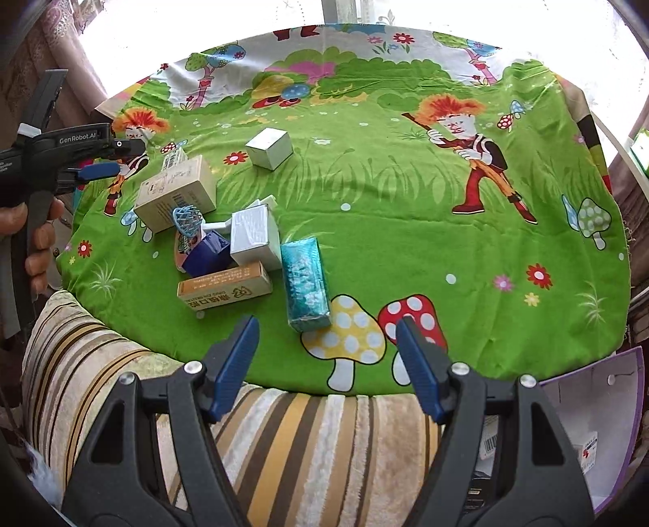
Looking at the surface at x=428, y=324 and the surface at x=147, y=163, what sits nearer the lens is the surface at x=428, y=324.
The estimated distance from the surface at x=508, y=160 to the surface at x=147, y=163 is 61.4cm.
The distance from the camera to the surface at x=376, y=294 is 20.0cm.
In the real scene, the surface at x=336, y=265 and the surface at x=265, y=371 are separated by 10.8cm, point to point.
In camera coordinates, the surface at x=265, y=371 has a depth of 17.6cm.
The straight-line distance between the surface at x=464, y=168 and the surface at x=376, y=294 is 20.4cm.
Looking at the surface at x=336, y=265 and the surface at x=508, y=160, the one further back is the surface at x=508, y=160.
